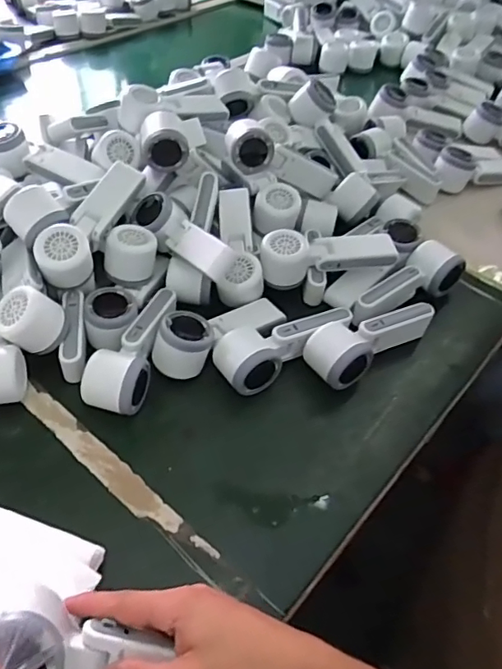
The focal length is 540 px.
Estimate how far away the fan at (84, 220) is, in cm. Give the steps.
Opposite edges: (43, 276), (144, 178)
Physical size ~ 16.1 cm
Size in pixels = sqrt((144 - 43)**2 + (276 - 178)**2) = 141 px
Depth = focal length * physical size / size in pixels = 540 * 16.1 / 141 = 61.7 cm
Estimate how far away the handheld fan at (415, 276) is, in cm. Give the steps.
Opposite edges: (356, 325), (444, 245)
Physical size ~ 14.7 cm
Size in pixels = sqrt((444 - 356)**2 + (325 - 245)**2) = 119 px
Depth = focal length * physical size / size in pixels = 540 * 14.7 / 119 = 66.7 cm
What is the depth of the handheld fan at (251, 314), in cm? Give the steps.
Opposite edges: (155, 368), (265, 298)
Physical size ~ 14.3 cm
Size in pixels = sqrt((265 - 155)**2 + (368 - 298)**2) = 130 px
Depth = focal length * physical size / size in pixels = 540 * 14.3 / 130 = 59.4 cm
